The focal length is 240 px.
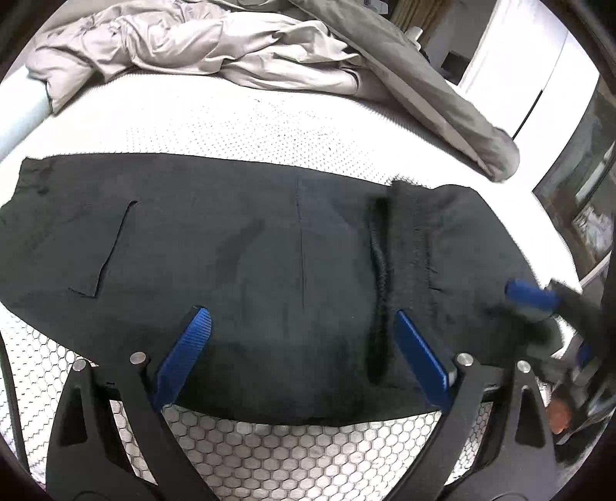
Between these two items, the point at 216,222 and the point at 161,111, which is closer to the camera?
the point at 216,222

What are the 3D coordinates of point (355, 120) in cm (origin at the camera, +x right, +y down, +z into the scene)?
(11.5, -27.6, 45.5)

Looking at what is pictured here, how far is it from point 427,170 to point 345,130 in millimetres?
182

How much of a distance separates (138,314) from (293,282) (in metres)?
0.106

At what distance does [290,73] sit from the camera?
0.439 meters

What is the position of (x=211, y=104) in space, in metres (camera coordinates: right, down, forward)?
(-0.164, -0.256, 0.346)

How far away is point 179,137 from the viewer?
0.261 m

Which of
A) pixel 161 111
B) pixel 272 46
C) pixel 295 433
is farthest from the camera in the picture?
pixel 272 46

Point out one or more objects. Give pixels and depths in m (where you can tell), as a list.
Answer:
- black pants (270, 270): 0.155 m
- white honeycomb mattress (289, 455)

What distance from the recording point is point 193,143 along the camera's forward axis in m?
0.259

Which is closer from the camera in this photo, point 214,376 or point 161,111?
point 214,376

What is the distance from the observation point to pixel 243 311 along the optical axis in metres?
0.135

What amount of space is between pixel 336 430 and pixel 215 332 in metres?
0.101

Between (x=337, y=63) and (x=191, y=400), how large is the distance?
2.205 ft

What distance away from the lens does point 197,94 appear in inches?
14.27

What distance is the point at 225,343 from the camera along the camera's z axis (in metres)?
0.123

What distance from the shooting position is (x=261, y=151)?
286 mm

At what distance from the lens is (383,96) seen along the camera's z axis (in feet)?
1.730
